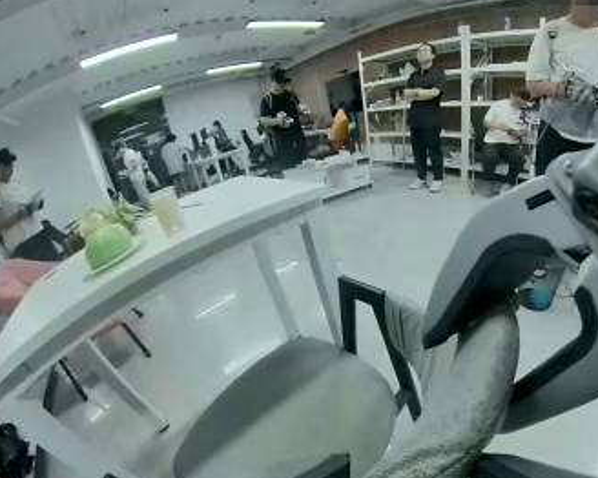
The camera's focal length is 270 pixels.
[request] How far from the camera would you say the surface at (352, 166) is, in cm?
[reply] Its depth is about 353.5 cm.
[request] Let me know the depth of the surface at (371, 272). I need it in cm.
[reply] That's 175.4 cm.
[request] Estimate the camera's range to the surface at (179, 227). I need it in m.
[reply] 0.604 m from the camera.
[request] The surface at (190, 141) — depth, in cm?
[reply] The surface at (190, 141) sits about 635.3 cm away.
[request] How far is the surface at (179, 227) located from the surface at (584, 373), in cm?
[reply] 65.5 cm
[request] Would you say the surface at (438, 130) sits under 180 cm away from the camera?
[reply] no
